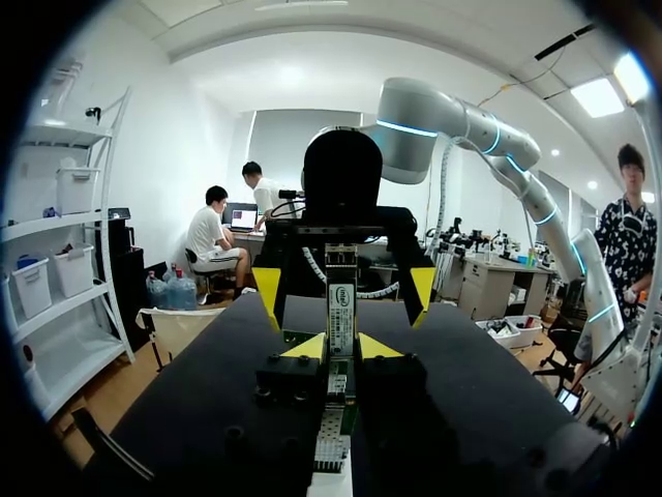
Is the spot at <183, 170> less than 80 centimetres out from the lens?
no

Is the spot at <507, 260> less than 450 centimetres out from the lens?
yes

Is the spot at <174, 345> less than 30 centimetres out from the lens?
no

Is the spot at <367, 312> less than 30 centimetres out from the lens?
no

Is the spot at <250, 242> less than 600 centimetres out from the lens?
yes

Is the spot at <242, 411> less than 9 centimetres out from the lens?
no

